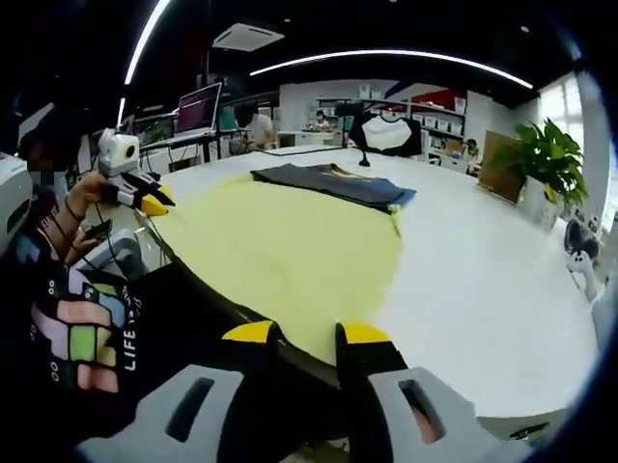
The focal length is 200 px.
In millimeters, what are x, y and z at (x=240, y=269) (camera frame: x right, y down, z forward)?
(-58, 34, 173)

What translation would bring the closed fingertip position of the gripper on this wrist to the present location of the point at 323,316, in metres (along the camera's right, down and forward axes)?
(0.001, 0.004, 0.003)

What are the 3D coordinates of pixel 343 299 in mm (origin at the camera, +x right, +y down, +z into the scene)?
(28, 51, 145)

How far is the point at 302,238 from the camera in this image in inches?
8.71

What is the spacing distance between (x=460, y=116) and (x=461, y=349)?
17.465ft

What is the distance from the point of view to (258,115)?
2.24 meters

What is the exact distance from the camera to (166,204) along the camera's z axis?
29.6 cm

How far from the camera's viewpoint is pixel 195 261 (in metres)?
0.18

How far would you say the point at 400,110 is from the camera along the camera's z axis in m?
4.04

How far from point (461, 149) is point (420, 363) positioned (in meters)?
3.18

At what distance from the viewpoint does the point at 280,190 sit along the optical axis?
0.36 metres

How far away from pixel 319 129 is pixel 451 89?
358.3 cm

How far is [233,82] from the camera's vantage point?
1697mm

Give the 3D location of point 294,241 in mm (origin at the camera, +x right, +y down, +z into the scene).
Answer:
(-12, 11, 215)

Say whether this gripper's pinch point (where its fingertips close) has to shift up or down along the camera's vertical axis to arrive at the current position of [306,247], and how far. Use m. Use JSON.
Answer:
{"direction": "up", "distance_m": 0.039}

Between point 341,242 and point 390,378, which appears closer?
point 390,378

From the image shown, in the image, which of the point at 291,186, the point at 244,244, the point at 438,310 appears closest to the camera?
the point at 438,310

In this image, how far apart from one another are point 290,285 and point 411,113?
209.64 inches

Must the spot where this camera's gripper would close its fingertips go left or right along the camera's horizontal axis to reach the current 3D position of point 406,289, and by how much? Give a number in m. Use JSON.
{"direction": "right", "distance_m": 0.072}

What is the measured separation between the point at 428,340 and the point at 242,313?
13.3cm

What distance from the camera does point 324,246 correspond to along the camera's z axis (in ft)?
0.68

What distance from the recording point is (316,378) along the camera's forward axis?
0.337ft

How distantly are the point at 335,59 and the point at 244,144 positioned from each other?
3776 millimetres

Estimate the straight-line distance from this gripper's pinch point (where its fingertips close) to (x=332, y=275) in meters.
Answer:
0.05

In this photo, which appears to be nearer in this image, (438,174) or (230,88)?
(438,174)

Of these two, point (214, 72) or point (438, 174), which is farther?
point (214, 72)

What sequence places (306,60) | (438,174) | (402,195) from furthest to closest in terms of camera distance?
(306,60) → (438,174) → (402,195)
